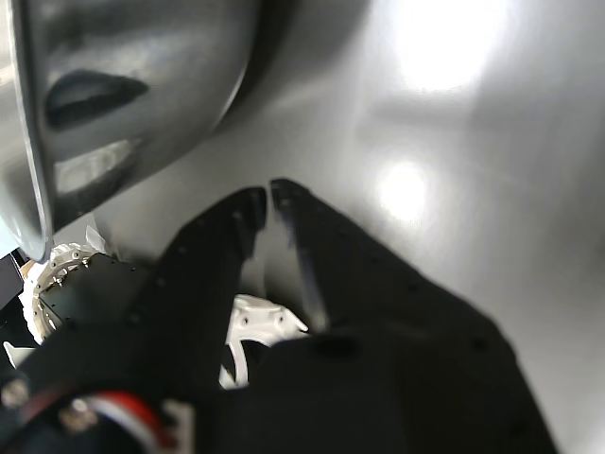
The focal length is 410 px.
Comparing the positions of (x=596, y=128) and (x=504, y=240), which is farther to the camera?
(x=504, y=240)

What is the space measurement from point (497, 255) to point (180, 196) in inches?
7.09

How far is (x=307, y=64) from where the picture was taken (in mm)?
142

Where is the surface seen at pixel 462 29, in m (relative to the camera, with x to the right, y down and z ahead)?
(0.051, -0.060, 0.101)

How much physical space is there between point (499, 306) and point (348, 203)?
0.248ft

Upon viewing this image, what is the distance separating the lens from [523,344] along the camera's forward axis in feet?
0.46

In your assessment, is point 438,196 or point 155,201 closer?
point 438,196

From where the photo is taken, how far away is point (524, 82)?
0.10 meters

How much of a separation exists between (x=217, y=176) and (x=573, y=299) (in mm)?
176

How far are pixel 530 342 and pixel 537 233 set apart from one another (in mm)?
52

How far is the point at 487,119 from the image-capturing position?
112 millimetres

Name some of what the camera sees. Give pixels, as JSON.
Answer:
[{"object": "shiny steel wall", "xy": [122, 104]}]

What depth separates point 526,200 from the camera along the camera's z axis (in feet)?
0.38

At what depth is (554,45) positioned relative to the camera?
85 mm

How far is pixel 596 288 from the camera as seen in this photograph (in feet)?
0.36

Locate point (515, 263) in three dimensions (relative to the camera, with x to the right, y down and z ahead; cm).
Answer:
(8.0, 1.2, 12.9)

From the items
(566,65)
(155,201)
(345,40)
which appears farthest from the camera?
(155,201)

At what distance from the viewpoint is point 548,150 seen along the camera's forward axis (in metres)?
0.10
